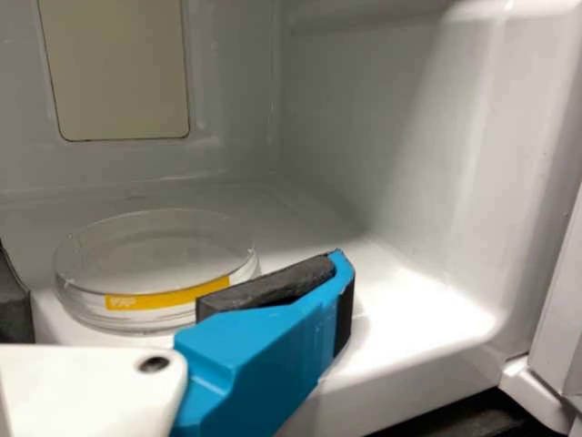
distance from camera to the petri dish at (x=155, y=264) in centimetres? 21.2
the beige panel at (x=114, y=68) further than 80 centimetres from cam
Answer yes or no. no
depth from camera for pixel (x=191, y=64)
(Unit: centimetres) 34.6
